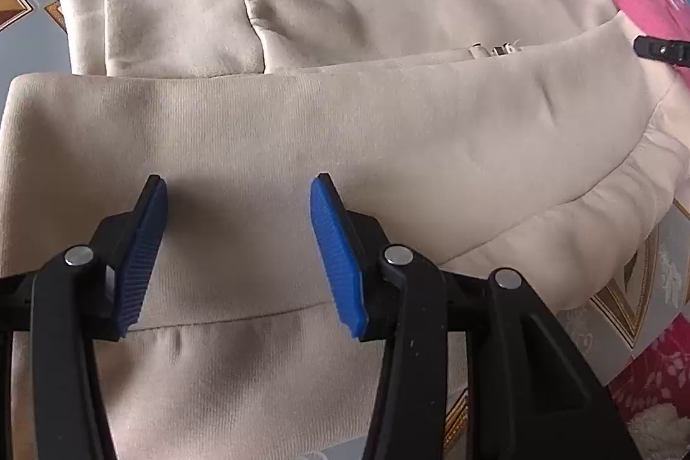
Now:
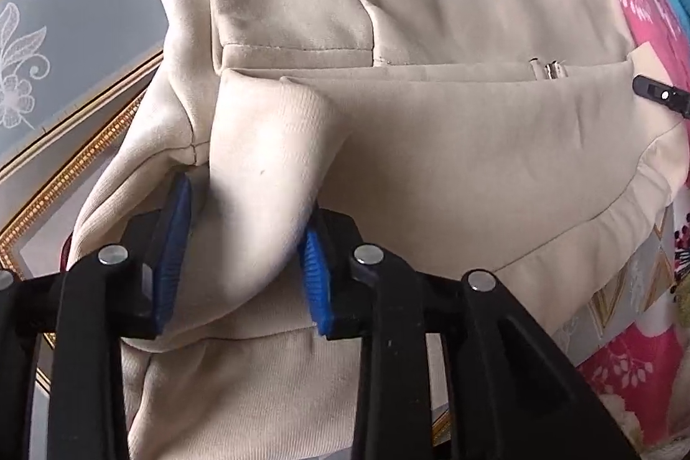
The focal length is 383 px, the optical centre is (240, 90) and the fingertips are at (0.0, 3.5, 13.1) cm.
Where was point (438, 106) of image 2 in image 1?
[332, 98]
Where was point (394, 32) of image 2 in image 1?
[287, 51]
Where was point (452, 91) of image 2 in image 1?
[349, 81]
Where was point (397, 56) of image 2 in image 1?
[285, 70]
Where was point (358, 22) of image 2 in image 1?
[247, 47]
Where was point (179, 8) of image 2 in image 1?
[79, 59]
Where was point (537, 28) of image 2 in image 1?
[492, 26]
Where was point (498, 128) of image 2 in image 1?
[422, 114]
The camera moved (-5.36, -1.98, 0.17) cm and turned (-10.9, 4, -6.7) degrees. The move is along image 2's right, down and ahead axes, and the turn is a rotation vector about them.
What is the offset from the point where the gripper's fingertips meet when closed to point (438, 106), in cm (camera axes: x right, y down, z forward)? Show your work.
Match in image 1: (332, 98)
Lens distortion: too large to triangulate
Estimated depth ≈ 13.8 cm
Right of the camera ≈ 7.9 cm
Down from the camera ≈ 0.7 cm
Offset = (right, down, depth) - fingertips = (7.9, 0.7, 13.8) - (0.0, 3.5, 13.1) = (7.9, -2.8, 0.7) cm
Is that point where the fingertips would close? no
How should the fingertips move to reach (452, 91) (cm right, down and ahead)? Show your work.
Match in image 1: (349, 81)
Lens distortion: too large to triangulate
Estimated depth ≈ 14.1 cm
Right of the camera ≈ 8.8 cm
Down from the camera ≈ 0.0 cm
Offset = (right, down, depth) - fingertips = (8.8, 0.0, 14.1) - (0.0, 3.5, 13.1) = (8.8, -3.5, 1.0) cm
Is that point where the fingertips would close? no
